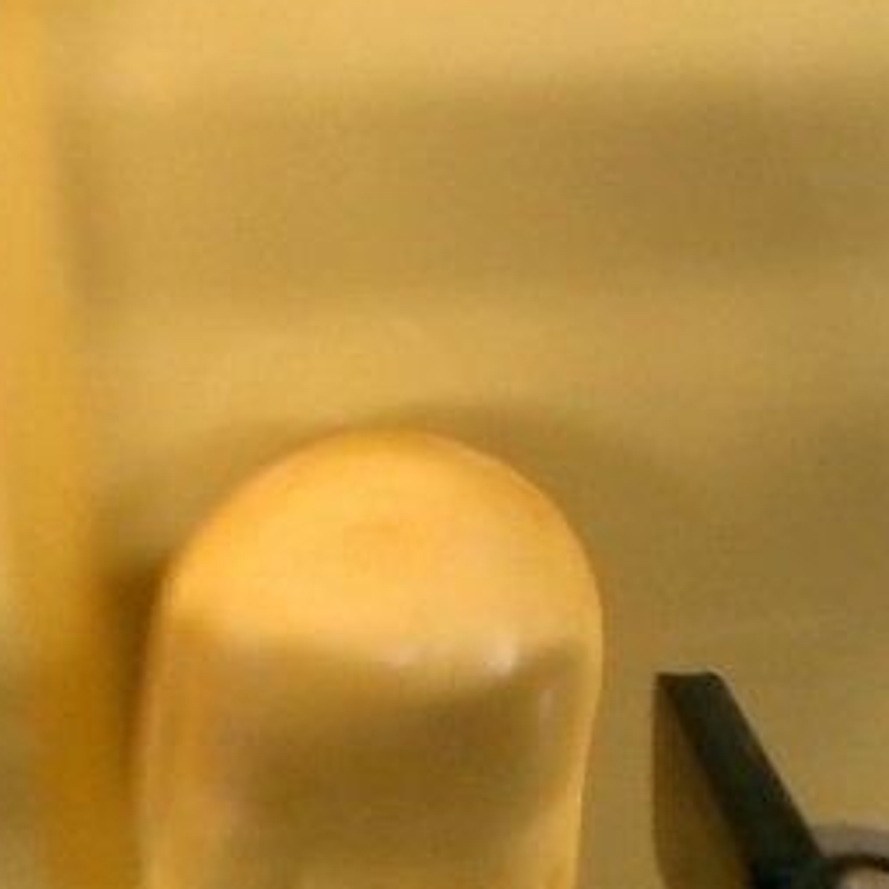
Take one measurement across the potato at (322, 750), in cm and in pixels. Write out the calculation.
Physical size ≈ 5.9 cm
Opposite edges: (140, 727), (581, 784)
Apparent size = √((581 − 140)² + (784 − 727)²) = 445 px
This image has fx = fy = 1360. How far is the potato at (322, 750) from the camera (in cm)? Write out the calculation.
Distance from the camera = focal length × physical size ÷ apparent size = 1360 × 5.9 ÷ 445 = 18.0 cm
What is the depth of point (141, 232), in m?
0.191
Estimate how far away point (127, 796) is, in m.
0.200
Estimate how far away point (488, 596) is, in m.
0.173
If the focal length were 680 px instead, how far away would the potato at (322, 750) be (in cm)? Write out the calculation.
Distance from the camera = focal length × physical size ÷ apparent size = 680 × 5.9 ÷ 445 = 9.0 cm
